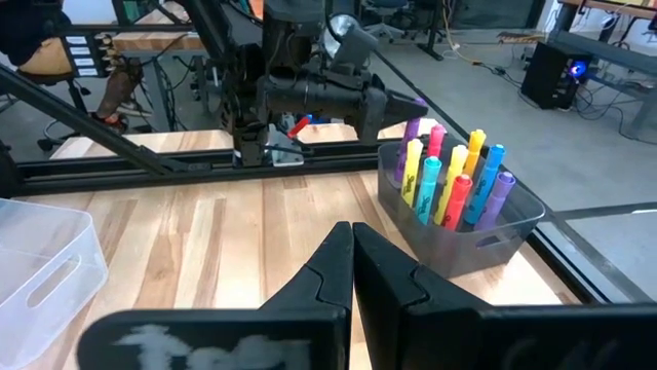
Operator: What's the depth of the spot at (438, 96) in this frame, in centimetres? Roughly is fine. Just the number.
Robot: 322
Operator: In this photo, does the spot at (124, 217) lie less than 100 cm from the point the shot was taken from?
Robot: Yes.
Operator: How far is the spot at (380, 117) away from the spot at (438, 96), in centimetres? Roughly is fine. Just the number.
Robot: 314
